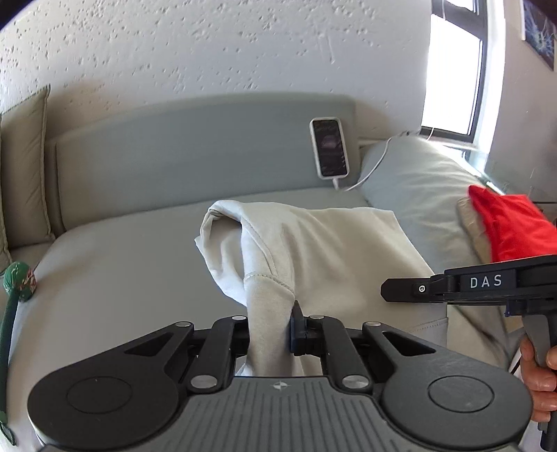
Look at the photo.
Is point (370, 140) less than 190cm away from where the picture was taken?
Yes

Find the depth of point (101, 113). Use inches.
22.4in

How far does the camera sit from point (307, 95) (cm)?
61.0cm

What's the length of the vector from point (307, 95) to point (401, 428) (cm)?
72.1cm

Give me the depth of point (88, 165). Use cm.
53.8cm

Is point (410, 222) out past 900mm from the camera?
No

